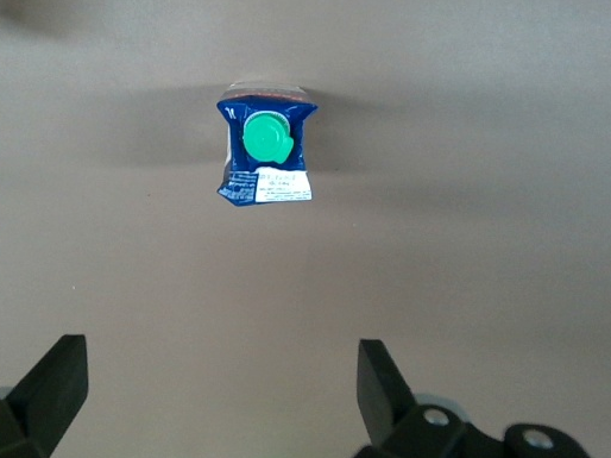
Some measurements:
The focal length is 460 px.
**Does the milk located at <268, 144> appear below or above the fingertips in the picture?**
above

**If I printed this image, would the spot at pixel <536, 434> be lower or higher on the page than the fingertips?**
lower

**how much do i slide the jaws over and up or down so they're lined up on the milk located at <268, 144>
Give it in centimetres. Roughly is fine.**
2 to the right / 8 up

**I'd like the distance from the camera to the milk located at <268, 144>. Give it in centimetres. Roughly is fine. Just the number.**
31

